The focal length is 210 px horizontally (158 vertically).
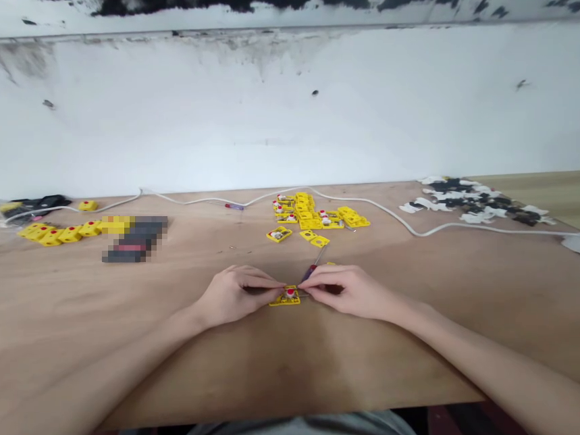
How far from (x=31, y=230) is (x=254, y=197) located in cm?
54.8

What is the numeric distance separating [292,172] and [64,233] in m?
0.61

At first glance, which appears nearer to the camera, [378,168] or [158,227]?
[158,227]

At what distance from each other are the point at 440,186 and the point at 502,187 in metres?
0.16

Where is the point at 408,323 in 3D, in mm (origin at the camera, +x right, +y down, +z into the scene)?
(141, 169, 273)

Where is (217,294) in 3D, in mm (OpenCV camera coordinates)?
(-97, 136, 273)

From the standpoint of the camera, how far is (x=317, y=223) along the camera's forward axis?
49.8cm

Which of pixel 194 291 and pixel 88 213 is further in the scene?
pixel 88 213

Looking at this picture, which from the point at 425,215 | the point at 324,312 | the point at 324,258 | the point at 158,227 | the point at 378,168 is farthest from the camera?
the point at 378,168

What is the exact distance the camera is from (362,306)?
28.0 cm

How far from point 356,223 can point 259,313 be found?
32.5 centimetres

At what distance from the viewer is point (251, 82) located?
45.0 cm

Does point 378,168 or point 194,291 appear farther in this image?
point 378,168

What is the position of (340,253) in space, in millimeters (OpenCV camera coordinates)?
(95, 93, 429)

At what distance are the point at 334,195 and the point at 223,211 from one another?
1.038ft

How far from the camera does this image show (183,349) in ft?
0.85

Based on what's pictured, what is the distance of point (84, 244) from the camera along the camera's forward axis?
421 mm

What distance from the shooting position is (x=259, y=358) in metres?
0.26

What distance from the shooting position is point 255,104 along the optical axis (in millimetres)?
483

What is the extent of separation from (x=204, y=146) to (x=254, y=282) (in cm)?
45.6

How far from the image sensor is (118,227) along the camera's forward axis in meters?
0.47

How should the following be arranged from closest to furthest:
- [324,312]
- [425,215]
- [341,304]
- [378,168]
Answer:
1. [341,304]
2. [324,312]
3. [425,215]
4. [378,168]

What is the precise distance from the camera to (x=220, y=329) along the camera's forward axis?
0.943 feet
